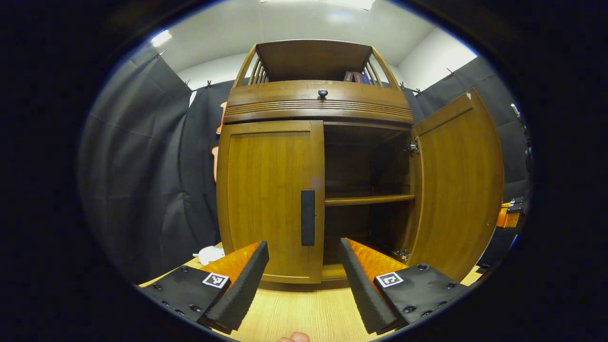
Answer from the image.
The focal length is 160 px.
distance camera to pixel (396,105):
363 millimeters.
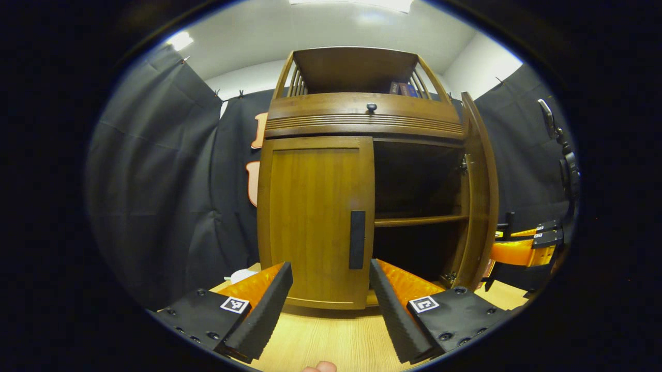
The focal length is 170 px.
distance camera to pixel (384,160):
506 millimeters.
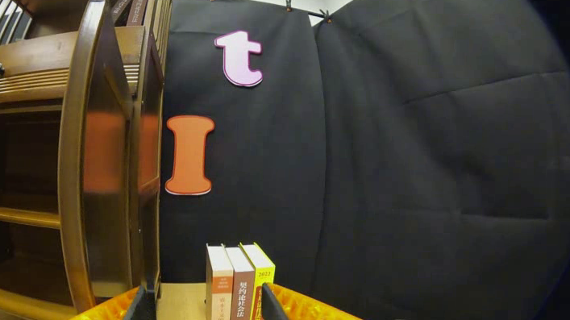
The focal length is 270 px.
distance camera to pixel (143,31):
347 millimeters.
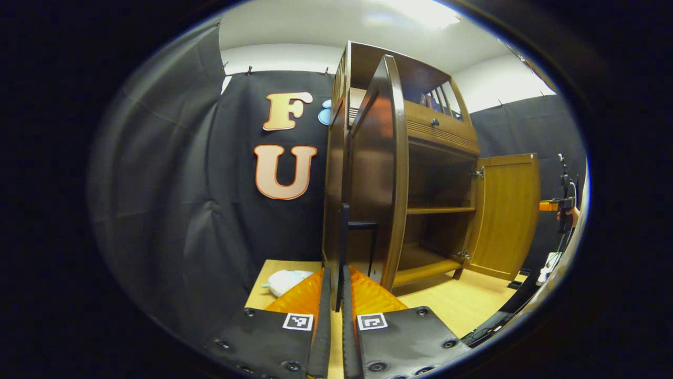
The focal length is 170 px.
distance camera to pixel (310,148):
858 millimeters.
